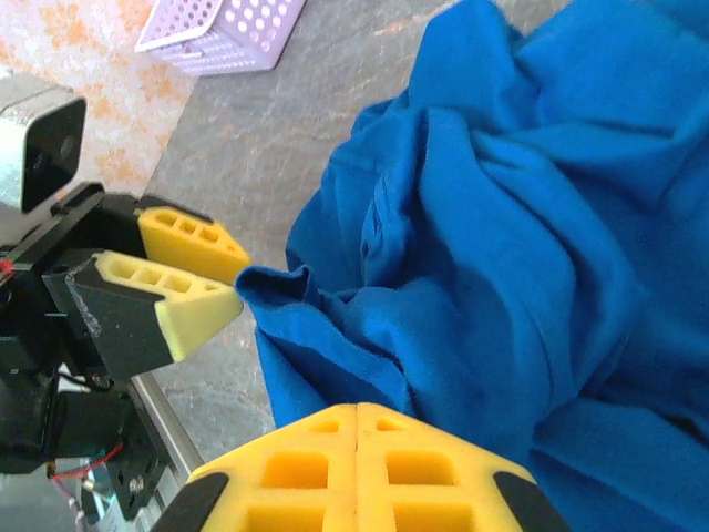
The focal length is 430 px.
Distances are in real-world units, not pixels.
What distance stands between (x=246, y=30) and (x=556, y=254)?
0.418 metres

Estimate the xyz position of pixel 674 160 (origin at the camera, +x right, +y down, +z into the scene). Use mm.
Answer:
(110, -36, 149)

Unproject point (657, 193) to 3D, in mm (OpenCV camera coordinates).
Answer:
(109, -25, 157)

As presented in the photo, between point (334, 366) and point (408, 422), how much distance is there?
0.223ft

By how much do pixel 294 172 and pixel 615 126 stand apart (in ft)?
0.901

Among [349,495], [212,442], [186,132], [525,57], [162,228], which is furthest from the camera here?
[186,132]

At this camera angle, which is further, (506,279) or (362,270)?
(362,270)

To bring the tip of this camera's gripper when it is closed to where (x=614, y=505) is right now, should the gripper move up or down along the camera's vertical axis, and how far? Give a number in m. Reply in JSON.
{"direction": "down", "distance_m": 0.048}

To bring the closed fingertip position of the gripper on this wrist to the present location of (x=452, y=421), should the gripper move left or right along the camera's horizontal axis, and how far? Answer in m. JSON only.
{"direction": "right", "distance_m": 0.027}

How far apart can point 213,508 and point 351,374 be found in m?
0.088

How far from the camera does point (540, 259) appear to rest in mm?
147

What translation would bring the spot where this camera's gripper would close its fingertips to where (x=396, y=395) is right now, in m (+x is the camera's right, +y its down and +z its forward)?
(0.011, 0.005, 0.038)

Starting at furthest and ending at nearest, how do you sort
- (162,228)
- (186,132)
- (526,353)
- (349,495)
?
1. (186,132)
2. (162,228)
3. (526,353)
4. (349,495)

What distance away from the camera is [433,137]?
20.4 centimetres

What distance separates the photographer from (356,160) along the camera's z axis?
245 millimetres

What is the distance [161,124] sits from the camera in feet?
2.182

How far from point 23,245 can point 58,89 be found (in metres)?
0.069

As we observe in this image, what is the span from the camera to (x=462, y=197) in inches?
6.95

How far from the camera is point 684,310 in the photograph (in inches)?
6.02

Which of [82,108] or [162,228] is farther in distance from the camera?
[162,228]

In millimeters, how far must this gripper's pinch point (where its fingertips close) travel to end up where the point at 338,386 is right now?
55

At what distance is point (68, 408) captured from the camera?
0.392m

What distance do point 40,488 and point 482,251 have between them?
2.153 ft

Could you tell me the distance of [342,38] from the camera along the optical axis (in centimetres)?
40.6

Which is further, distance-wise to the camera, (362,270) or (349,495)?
(362,270)

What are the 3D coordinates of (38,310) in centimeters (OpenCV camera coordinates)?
(-13.5, 2.0, 18.1)

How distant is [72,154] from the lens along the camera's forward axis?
19.2 cm
